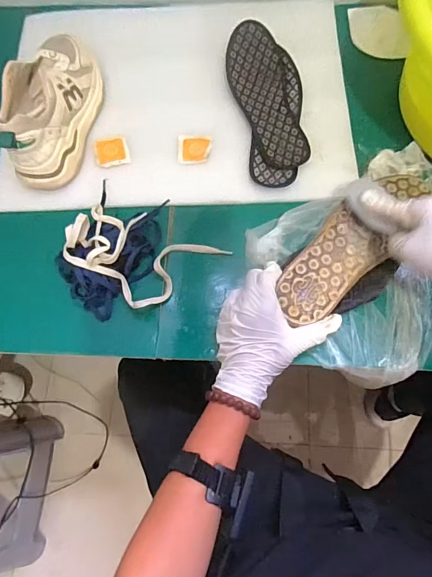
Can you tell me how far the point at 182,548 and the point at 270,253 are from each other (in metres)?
0.335

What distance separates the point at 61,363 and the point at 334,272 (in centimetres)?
101.5

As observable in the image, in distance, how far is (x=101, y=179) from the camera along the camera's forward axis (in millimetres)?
549

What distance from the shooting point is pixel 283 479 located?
525 millimetres

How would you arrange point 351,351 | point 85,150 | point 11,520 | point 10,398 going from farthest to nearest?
point 10,398
point 11,520
point 85,150
point 351,351

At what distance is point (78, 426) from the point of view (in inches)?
46.31

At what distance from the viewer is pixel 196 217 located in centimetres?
53.0

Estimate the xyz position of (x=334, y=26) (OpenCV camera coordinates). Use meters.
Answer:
(0.188, -0.413, 0.617)

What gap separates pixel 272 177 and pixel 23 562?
3.632 feet

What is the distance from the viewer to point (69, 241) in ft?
1.569

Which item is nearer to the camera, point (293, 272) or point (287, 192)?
point (293, 272)

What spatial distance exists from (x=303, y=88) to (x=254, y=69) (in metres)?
0.081

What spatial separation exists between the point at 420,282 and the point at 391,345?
0.092 m

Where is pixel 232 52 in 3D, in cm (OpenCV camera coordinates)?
(2.7, -35.2, 58.9)

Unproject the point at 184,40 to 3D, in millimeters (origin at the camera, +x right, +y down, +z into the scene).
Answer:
(-47, -372, 596)

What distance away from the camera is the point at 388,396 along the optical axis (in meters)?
1.009

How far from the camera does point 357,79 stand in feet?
1.946

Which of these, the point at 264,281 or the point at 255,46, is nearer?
the point at 264,281

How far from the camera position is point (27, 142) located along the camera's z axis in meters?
0.484

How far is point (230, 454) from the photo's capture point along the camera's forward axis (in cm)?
39.6

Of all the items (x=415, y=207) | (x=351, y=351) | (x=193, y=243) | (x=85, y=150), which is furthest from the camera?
(x=85, y=150)

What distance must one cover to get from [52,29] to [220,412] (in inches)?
25.00

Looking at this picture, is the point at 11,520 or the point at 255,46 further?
the point at 11,520
